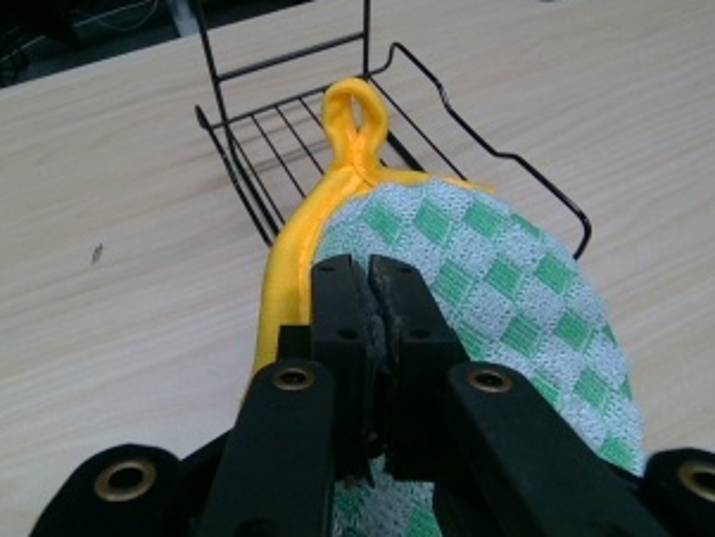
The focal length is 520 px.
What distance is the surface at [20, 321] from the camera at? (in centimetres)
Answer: 28.4cm from the camera.
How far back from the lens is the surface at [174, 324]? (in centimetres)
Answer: Its depth is about 28.3cm.
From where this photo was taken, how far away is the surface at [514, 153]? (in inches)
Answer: 14.0in or so.
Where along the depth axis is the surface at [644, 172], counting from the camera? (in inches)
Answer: 13.8in or so.
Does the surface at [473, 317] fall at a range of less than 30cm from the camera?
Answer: yes
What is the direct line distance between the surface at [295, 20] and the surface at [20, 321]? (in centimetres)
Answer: That's roughly 34.2cm.
